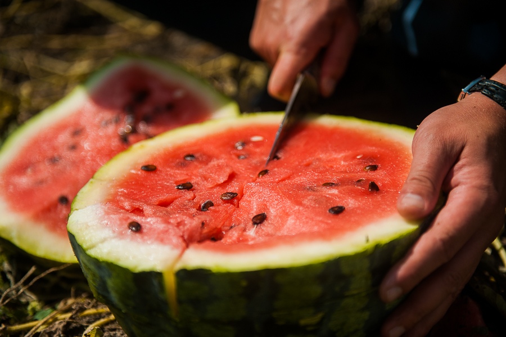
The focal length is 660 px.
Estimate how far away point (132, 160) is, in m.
0.473
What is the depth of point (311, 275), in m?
0.362
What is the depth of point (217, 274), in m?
0.362
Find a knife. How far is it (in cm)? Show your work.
Location: (297, 106)
Opposite edges: (266, 165), (315, 63)
Apparent span = √((315 − 266)² + (165 − 63)²) = 113 px
Physical span ≈ 9.0 cm
Distance = focal length × physical span / apparent span = 660 × 9.0 / 113 = 52.6 cm
